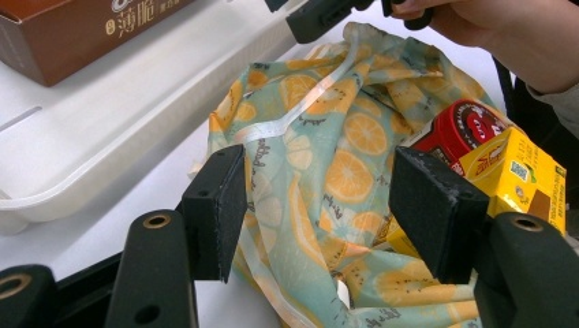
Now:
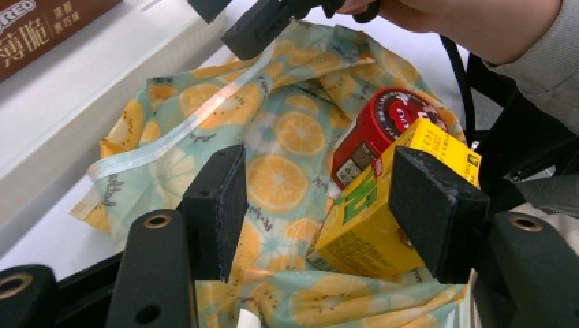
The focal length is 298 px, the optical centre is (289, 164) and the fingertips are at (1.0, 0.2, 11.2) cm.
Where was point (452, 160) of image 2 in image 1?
[543, 169]
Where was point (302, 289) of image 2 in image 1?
[393, 269]
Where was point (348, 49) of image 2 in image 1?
[416, 61]
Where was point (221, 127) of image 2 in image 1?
[329, 114]
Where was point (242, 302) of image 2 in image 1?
[333, 276]
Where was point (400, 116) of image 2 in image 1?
[477, 127]
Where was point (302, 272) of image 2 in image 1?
[394, 254]
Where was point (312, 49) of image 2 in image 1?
[387, 56]
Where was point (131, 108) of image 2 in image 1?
[235, 88]
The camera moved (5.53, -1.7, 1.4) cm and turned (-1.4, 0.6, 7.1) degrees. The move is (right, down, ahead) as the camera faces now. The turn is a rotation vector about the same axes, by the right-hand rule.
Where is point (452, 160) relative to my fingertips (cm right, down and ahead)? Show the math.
In image 1: (543, 169)
Lens distortion: small
With the camera's turn undone = (543, 169) rotated by (1.4, -0.6, -7.1) degrees = (536, 131)
Shift in x = 536 - 452 = 84 px
Pixels from centre = 536 - 289 = 247 px
Depth = (focal length × move right - pixels from centre × move ahead) / shift = (298 × 5.53 - 247 × 1.4) / 84 = (1647.94 - 345.8) / 84 = 1302.14 / 84 = 15.5 cm
Right of the camera = (x - centre x) × depth / focal length = (452 - 289) × 15.5 / 298 = 8.5 cm
Down from the camera = (y - centre y) × depth / focal length = (160 - 164) × 15.5 / 298 = -0.2 cm
Offset = (right, down, depth) - fingertips = (8.5, -0.2, 15.5) - (1.0, 0.2, 11.2) = (7.5, -0.4, 4.3) cm
Is that point where the fingertips would close? no
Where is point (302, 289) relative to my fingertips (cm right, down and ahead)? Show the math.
In image 1: (393, 269)
Lens distortion: small
With the camera's turn undone = (393, 269) rotated by (1.4, -0.6, -7.1) degrees = (400, 247)
Shift in x = 400 - 302 = 98 px
Pixels from centre = 400 - 289 = 111 px
Depth = (focal length × move right - pixels from centre × move ahead) / shift = (298 × 5.53 - 111 × 1.4) / 98 = (1647.94 - 155.4) / 98 = 1492.54 / 98 = 15.2 cm
Right of the camera = (x - centre x) × depth / focal length = (302 - 289) × 15.2 / 298 = 0.7 cm
Down from the camera = (y - centre y) × depth / focal length = (289 - 164) × 15.2 / 298 = 6.4 cm
Offset = (right, down, depth) - fingertips = (0.7, 6.4, 15.2) - (1.0, 0.2, 11.2) = (-0.3, 6.2, 4.0) cm
Is that point where the fingertips would close? no
